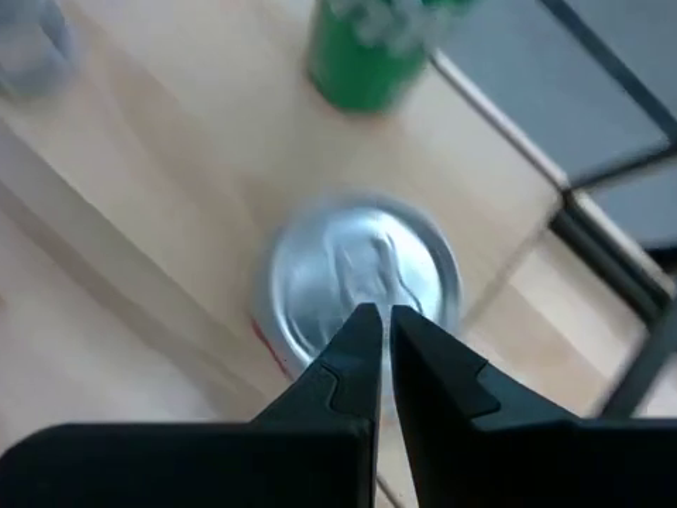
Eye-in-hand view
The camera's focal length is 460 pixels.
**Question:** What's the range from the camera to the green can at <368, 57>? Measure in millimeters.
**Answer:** 199 mm

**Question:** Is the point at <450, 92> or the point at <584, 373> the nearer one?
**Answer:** the point at <450, 92>

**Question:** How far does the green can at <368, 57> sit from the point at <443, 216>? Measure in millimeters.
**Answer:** 103 mm

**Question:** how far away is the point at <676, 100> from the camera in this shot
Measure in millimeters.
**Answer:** 1389 mm

